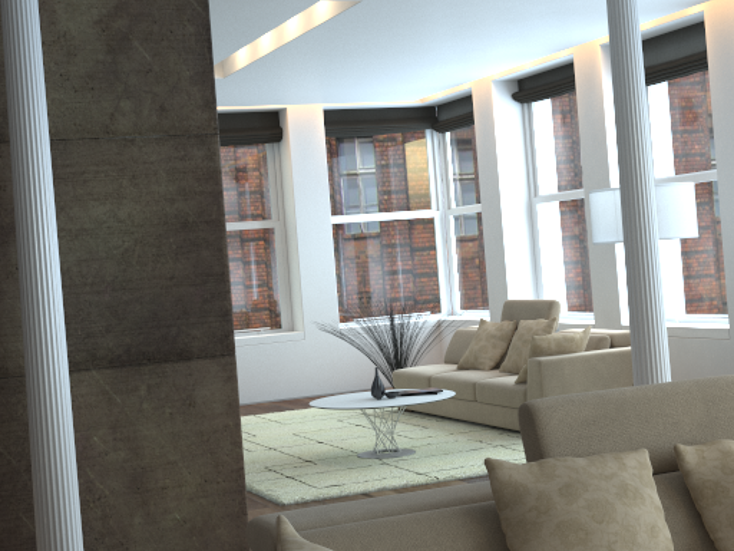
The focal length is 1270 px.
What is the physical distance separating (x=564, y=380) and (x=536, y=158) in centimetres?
376

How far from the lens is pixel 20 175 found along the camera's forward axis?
5.12m

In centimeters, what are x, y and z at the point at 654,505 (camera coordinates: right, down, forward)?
(79, 63, 355)

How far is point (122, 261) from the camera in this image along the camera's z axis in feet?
18.2

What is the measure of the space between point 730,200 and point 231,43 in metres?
3.76

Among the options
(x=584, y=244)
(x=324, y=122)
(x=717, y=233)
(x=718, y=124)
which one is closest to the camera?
(x=718, y=124)

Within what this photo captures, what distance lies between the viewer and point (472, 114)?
13109 millimetres

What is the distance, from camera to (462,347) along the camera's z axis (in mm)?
11279

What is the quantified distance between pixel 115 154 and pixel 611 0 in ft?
8.42

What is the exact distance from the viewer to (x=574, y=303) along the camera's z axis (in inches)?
468

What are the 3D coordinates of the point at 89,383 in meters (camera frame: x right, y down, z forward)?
(-1.21, 0.47, 5.49)

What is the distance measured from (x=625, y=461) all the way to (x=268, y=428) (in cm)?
732

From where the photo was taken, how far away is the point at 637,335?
20.7ft

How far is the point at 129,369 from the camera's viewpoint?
5.57 metres

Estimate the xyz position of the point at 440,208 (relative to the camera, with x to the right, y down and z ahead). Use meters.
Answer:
(0.81, -0.74, 14.11)

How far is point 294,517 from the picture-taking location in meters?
3.50

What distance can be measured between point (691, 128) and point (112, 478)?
6270 mm

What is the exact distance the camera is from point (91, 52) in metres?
5.52

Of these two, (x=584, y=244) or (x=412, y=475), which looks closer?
(x=412, y=475)

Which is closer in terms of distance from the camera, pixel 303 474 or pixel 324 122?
pixel 303 474

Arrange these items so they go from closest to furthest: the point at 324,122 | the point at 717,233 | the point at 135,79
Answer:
the point at 135,79, the point at 717,233, the point at 324,122

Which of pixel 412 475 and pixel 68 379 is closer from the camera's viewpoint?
pixel 68 379

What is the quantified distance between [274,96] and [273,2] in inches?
174
